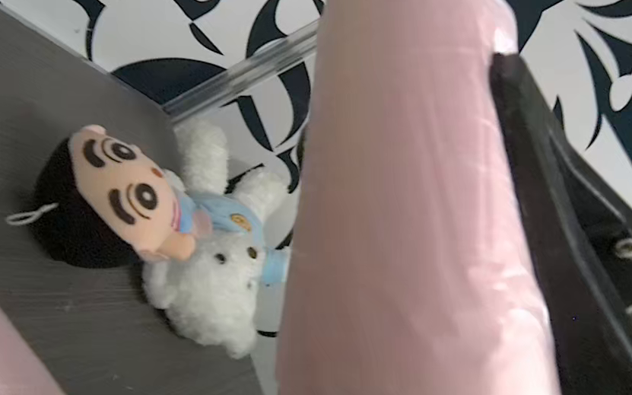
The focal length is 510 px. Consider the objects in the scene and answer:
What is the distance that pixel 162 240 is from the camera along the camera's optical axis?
0.50 meters

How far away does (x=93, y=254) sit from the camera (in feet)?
1.52

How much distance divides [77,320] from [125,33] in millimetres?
411

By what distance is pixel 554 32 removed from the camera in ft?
2.55

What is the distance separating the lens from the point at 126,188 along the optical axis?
46.5 cm

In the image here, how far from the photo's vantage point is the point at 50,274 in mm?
468

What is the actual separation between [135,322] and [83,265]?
103mm

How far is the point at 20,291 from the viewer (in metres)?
0.43

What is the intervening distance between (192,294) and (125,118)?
27.9cm

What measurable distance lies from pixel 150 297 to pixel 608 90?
0.70 m

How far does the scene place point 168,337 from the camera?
1.951 ft

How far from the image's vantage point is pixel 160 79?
0.86 meters

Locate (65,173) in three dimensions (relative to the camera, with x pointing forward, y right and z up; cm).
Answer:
(46.0, -20.9, 2.0)

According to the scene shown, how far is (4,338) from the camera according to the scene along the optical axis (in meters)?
0.34

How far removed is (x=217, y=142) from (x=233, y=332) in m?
0.27

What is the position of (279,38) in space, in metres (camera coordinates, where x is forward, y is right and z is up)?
(0.906, -0.059, 0.267)

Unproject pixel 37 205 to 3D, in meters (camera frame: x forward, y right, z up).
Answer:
(0.471, -0.236, -0.004)
